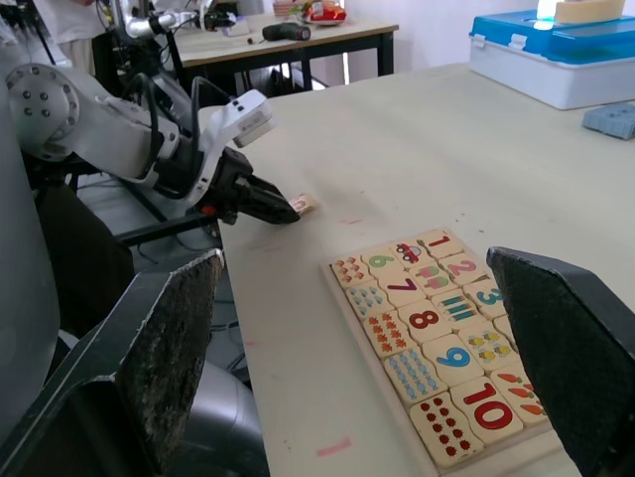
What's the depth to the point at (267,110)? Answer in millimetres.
I'd say 348mm.

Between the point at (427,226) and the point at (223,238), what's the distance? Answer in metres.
It comes to 0.209m.

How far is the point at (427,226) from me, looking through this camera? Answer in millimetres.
Its depth is about 381mm.

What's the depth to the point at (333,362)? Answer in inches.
Close to 10.6in.

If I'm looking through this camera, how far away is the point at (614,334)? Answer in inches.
2.4in or so.

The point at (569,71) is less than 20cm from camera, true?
no

